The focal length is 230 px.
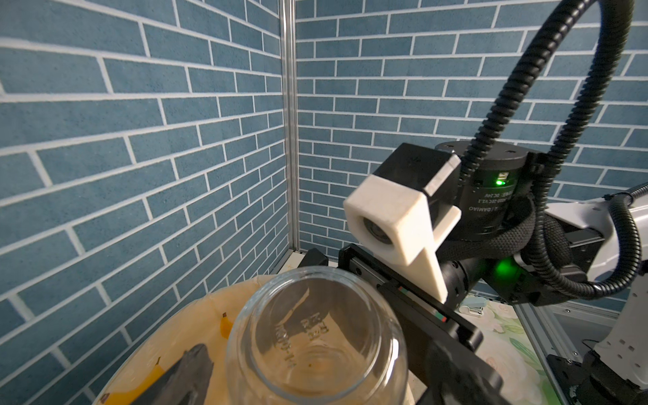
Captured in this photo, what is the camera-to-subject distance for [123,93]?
0.30 meters

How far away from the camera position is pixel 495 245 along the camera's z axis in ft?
0.52

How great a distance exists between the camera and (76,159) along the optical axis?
263 millimetres

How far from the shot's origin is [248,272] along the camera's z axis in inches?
26.46

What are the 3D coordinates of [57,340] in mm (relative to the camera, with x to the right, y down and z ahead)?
(-318, 140, 276)

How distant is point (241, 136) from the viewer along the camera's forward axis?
0.53 metres

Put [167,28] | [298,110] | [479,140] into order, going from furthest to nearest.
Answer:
[298,110] > [167,28] > [479,140]

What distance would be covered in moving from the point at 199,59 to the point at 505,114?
462 mm

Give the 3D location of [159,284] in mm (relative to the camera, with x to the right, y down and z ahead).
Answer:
(-275, 110, 398)

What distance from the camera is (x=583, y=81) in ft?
1.62

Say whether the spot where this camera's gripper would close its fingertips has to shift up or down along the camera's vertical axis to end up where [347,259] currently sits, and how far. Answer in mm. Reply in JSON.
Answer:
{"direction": "up", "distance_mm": 20}

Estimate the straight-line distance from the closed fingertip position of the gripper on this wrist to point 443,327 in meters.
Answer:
0.07

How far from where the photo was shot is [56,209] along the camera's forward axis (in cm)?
25.4

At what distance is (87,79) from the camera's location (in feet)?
0.86

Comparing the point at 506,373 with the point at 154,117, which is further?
the point at 506,373

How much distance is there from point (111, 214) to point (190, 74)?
24.4 cm

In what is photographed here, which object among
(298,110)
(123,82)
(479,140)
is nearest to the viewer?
(479,140)

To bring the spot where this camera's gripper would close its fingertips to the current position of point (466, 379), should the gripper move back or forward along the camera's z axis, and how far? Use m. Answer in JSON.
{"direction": "back", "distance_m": 0.024}

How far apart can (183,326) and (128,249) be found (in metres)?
0.17

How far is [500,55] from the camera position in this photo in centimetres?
52.3

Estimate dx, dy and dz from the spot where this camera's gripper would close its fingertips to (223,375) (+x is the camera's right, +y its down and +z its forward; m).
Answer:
(-0.111, 0.126, 0.175)

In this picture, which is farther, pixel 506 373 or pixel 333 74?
pixel 333 74

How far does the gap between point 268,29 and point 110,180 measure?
0.49m

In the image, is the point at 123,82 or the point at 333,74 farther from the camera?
the point at 333,74

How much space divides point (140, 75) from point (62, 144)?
129 millimetres

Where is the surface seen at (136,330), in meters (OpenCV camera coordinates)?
(-0.296, 0.174, 0.373)

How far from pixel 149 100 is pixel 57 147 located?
125mm
